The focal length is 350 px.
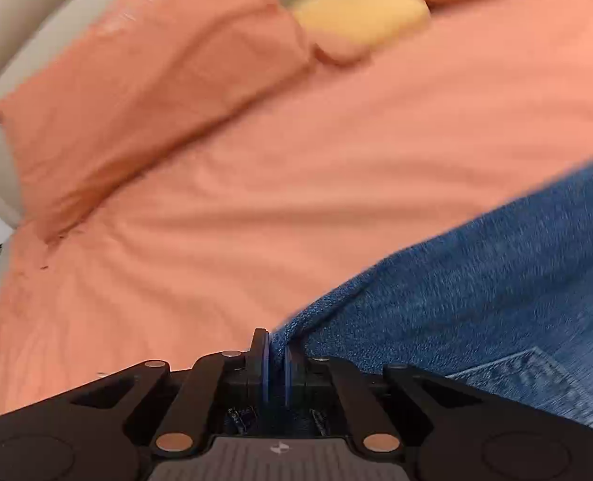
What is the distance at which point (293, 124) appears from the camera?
1.354 ft

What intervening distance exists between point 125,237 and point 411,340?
0.401 m

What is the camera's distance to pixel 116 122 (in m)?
0.477

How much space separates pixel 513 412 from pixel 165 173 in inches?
20.26

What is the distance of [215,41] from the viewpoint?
44.4cm

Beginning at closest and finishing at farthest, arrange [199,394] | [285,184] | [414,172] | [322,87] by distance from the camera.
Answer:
[199,394] < [414,172] < [285,184] < [322,87]

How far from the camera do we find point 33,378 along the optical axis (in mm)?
338

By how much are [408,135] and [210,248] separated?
8.73 inches

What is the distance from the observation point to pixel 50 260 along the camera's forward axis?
53.2cm

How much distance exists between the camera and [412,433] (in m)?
0.070

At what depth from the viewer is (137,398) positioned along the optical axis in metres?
0.070

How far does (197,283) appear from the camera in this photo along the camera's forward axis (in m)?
0.318

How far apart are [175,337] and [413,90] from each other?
354 mm

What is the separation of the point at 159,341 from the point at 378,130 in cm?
29.3

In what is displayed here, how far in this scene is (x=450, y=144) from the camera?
0.281 metres

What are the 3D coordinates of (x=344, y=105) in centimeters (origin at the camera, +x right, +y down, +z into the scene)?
(5.7, -16.0, 39.2)

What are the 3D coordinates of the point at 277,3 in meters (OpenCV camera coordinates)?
(-0.026, -0.382, 0.473)

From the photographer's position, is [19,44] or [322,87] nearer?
[322,87]

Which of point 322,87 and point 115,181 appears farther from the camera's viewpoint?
point 115,181

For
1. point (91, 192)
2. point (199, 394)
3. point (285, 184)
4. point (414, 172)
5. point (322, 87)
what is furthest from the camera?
point (91, 192)

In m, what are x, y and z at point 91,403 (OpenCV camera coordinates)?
(-0.050, 0.040, 0.069)

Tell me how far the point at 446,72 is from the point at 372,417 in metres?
0.399

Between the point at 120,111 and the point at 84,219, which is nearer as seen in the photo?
the point at 120,111
